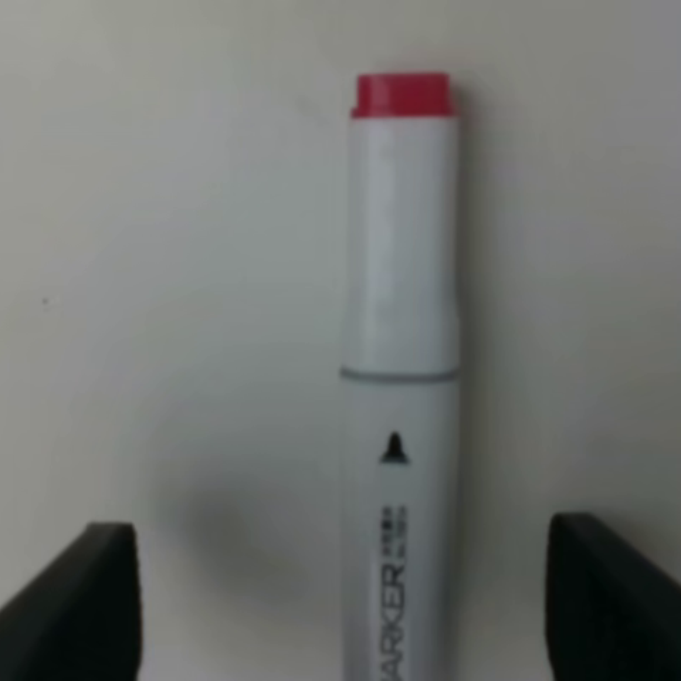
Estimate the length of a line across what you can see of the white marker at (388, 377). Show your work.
Actual span ≈ 1.5 cm
Edge pixels: (344, 377), (457, 377)
Apparent span = 457 - 344 = 113 px
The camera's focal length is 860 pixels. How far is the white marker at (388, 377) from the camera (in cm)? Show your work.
Distance from the camera = focal length × actual span / apparent span = 860 × 1.5 / 113 = 11.4 cm
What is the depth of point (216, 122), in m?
0.124
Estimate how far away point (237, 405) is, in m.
0.134
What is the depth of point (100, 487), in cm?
14.1
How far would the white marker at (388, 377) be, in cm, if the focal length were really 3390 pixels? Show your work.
Distance from the camera = focal length × actual span / apparent span = 3390 × 1.5 / 113 = 45.0 cm
